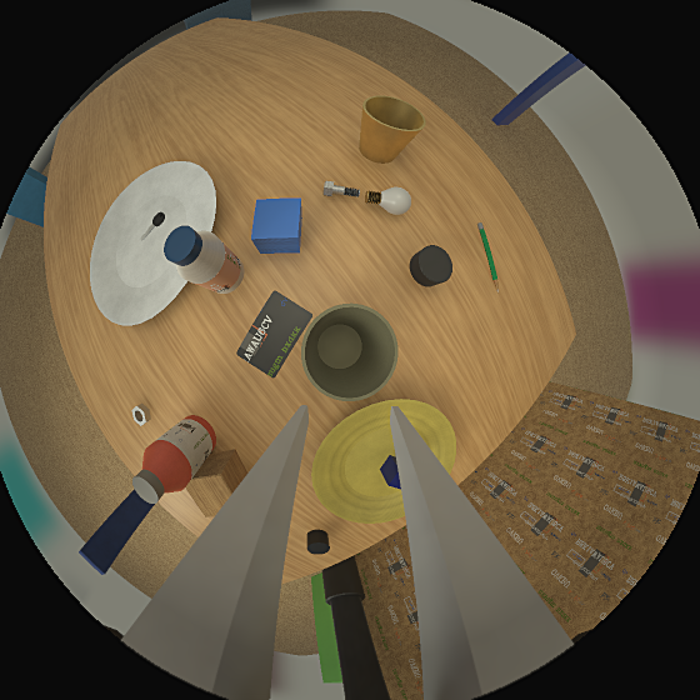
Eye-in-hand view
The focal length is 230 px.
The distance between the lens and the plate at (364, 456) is 11 inches.
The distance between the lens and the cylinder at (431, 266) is 10 inches.
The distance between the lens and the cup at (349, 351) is 10 inches.
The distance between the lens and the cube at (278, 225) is 8 inches.
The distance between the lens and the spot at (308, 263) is 10 inches.
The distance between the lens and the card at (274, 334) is 10 inches.
